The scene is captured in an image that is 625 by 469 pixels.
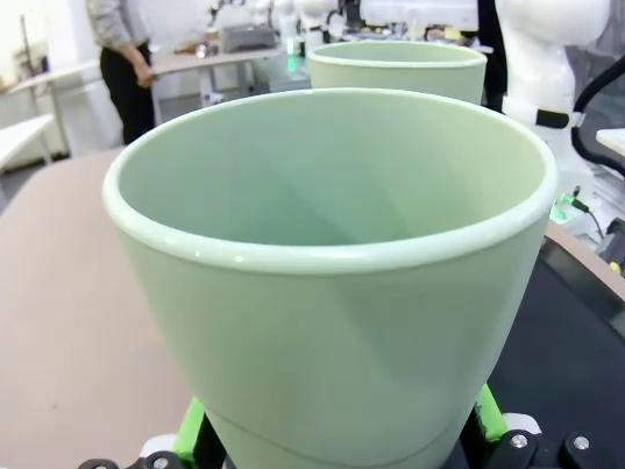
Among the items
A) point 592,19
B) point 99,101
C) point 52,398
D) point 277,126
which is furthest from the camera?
point 99,101

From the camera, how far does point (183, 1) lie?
4.065m

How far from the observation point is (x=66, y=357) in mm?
244

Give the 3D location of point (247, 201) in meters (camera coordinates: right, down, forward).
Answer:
(-0.017, -0.008, 0.109)

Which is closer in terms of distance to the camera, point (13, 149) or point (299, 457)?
point (299, 457)

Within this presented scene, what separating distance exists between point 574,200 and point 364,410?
65.8 centimetres

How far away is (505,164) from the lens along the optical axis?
0.267 ft

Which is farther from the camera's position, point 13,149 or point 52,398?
point 13,149

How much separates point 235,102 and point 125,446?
0.185 metres

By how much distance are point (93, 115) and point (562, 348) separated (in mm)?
3677

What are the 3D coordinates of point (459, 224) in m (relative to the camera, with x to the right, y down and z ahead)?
(0.036, -0.003, 0.101)

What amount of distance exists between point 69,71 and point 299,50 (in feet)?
5.454

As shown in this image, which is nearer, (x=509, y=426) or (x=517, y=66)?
(x=509, y=426)

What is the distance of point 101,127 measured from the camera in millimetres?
3249

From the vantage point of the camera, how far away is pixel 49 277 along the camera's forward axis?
32.6cm

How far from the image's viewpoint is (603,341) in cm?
22.2

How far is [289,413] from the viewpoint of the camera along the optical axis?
6.1 cm

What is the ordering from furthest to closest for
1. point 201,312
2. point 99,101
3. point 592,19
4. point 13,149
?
point 99,101
point 13,149
point 592,19
point 201,312

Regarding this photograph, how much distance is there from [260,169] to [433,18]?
2108mm

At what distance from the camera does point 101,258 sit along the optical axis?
1.134 feet

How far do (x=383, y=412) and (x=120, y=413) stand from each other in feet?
0.663

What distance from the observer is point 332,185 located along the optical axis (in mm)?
118

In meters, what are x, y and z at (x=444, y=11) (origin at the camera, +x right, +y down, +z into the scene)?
(0.628, -1.074, 1.782)
